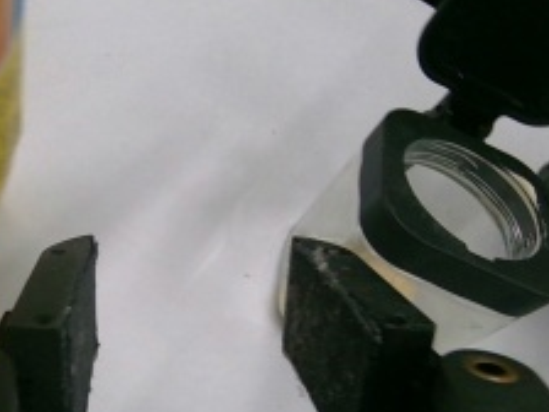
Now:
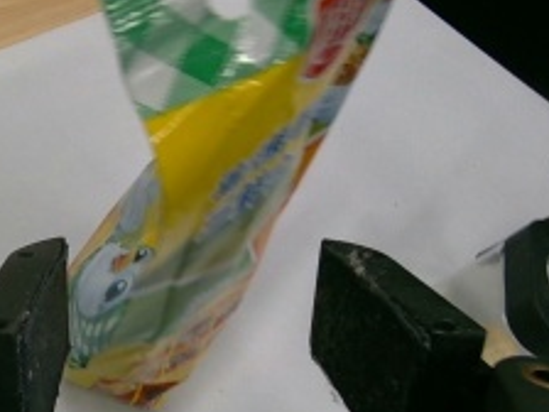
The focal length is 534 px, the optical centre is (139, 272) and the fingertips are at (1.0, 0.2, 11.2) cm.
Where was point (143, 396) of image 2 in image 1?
out of view
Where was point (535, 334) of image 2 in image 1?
[389, 236]
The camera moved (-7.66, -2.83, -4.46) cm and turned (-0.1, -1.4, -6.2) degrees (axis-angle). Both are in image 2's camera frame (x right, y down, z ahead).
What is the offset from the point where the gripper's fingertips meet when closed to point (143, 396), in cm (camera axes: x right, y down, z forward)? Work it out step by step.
Same point in image 1: out of view, so can't triangulate
Depth by eye ≈ 20.5 cm
Right of the camera = (x − centre x) × depth ÷ focal length = (143 − 139) × 20.5 ÷ 534 = 0.2 cm
Down from the camera = (y − centre y) × depth ÷ focal length = (396 − 272) × 20.5 ÷ 534 = 4.8 cm
Offset = (right, down, depth) − fingertips = (0.2, 4.8, 20.5) − (1.0, 0.2, 11.2) = (-0.8, 4.6, 9.3) cm
Would the fingertips close on that exact spot? no
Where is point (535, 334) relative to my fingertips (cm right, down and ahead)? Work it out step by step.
Same point in image 1: (389, 236)
Lens distortion: small
Corrected for the turn = (389, 236) rotated by (0.1, 1.4, 6.2) degrees = (408, 263)
Disparity in x = 408 − 535 = -127 px
Pixels from centre = 408 − 139 = 269 px
Depth = (focal length × move right − pixels from centre × move ahead) ÷ disparity = (534 × (-7.66) − 269 × (-4.46)) ÷ (-127) = (-4090.44 − (-1199.74)) ÷ (-127) = -2890.7 ÷ (-127) = 22.8 cm
Right of the camera ≈ 17.1 cm
Down from the camera ≈ 2.7 cm
Offset = (right, down, depth) − fingertips = (17.1, 2.7, 22.8) − (1.0, 0.2, 11.2) = (16.1, 2.5, 11.6) cm
Would the fingertips close on that exact spot? no
